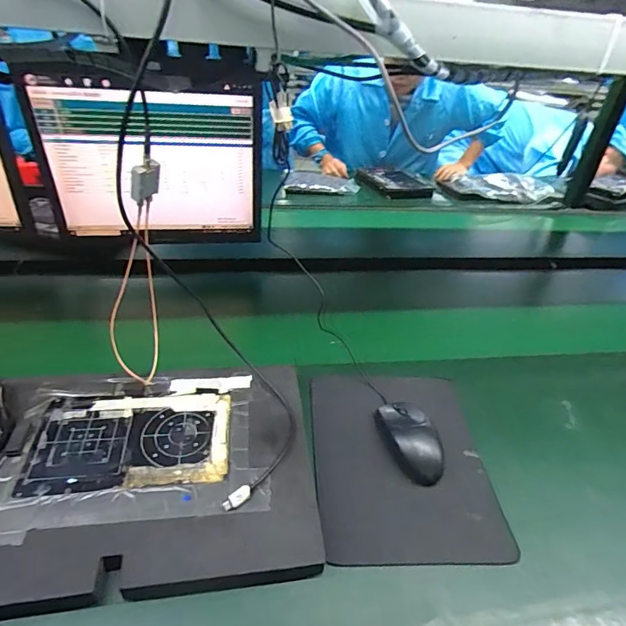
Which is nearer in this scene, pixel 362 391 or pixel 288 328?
pixel 362 391

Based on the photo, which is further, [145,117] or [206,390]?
[145,117]

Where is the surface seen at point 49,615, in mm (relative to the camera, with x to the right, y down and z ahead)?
(-226, 260, 372)

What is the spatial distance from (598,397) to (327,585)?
0.487 meters

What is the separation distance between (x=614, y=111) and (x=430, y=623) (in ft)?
4.074

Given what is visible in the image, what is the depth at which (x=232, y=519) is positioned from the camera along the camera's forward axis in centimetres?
42.4

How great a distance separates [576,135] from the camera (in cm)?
133.5

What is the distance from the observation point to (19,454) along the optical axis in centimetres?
45.3

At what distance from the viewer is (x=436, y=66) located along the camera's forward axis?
42.7 centimetres

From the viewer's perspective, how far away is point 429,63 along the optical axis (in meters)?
0.418

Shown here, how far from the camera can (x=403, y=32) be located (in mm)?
385

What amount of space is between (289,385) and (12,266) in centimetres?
57.9

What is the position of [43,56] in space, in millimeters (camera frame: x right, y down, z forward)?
(-259, -246, 417)

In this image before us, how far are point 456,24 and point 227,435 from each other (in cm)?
49.4

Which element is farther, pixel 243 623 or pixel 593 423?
pixel 593 423

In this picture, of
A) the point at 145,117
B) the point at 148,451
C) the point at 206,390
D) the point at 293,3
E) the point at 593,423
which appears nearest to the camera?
the point at 293,3

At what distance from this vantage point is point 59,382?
53.3 centimetres

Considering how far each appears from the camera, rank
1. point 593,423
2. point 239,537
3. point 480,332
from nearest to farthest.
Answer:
point 239,537 → point 593,423 → point 480,332

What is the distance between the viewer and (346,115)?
1.402m

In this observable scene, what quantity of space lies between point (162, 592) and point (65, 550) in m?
0.097

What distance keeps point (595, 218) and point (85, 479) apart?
1.410 m

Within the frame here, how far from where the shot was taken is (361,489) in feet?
1.616

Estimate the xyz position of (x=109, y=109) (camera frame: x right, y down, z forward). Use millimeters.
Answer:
(-302, -303, 643)
